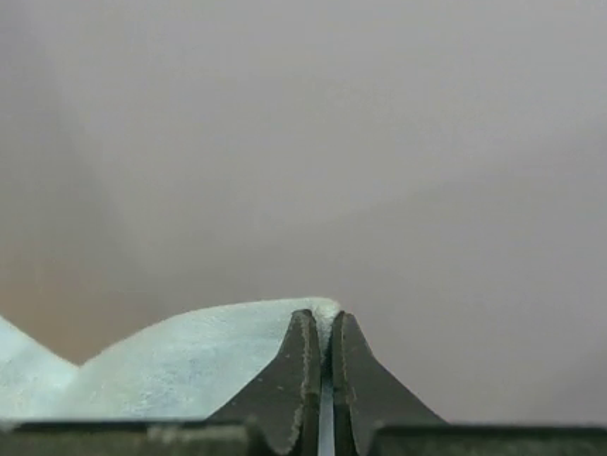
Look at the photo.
Tell me the distance from the camera to the point at (55, 122). 71.5 centimetres
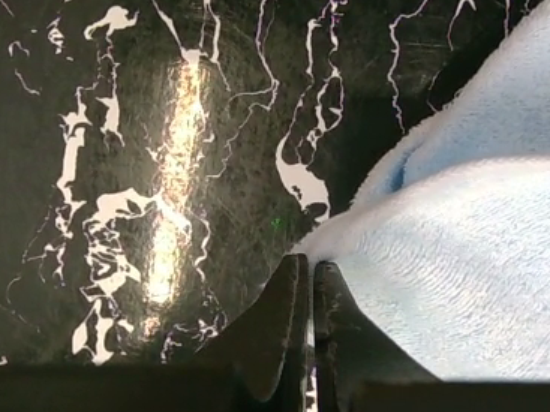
Tell me the distance from the camera to the point at (307, 51). 24.1 centimetres
